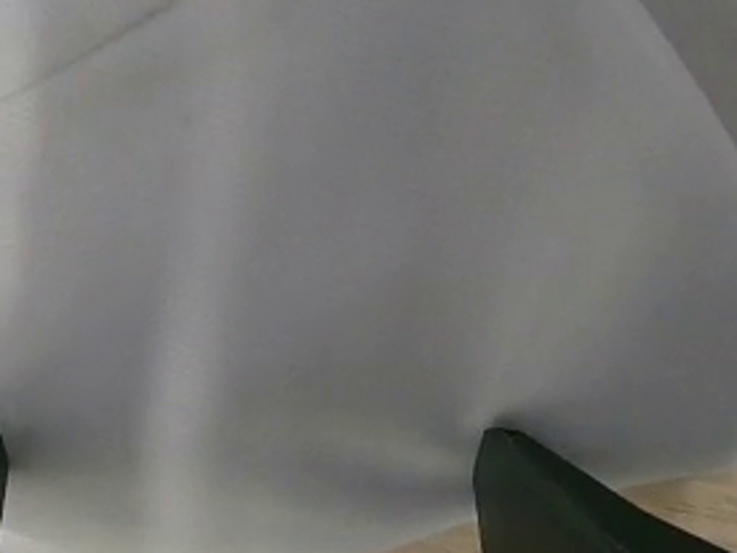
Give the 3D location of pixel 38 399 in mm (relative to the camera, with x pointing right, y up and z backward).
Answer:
(-50, -19, -153)

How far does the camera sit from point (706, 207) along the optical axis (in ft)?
0.436

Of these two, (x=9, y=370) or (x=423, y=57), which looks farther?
(x=9, y=370)

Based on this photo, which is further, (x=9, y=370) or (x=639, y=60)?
(x=9, y=370)

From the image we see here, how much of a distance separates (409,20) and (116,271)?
0.173 ft

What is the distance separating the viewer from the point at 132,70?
13.5 cm

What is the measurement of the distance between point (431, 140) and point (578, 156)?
18 mm

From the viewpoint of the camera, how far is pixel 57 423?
0.506 feet

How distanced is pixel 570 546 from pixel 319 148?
0.193 ft

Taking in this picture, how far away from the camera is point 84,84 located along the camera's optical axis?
136mm

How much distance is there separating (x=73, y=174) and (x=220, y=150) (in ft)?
0.069

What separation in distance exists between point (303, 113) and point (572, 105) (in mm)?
33

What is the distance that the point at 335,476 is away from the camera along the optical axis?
0.506 feet

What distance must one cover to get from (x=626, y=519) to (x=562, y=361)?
0.123ft

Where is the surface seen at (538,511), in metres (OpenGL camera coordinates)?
(0.019, -0.027, -0.121)

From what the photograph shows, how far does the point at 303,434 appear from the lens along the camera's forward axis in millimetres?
151

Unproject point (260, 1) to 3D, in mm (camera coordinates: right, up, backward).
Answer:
(-14, 34, -130)

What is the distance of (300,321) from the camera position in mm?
144

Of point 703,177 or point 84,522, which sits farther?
point 84,522

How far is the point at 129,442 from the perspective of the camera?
0.154 metres

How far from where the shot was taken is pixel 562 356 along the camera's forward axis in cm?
14.3
